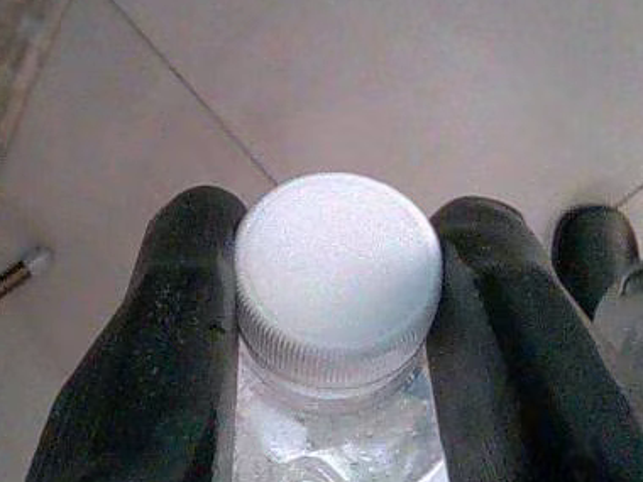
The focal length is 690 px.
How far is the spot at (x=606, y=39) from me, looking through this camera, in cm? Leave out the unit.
58.8
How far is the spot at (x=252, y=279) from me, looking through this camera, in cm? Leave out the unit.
8.2
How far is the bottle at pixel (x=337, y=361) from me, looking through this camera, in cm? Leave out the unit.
8.2
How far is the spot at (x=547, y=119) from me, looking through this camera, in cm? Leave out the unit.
60.9
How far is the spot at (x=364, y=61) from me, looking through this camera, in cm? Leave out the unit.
62.7
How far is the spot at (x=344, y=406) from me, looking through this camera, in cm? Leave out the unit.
9.5
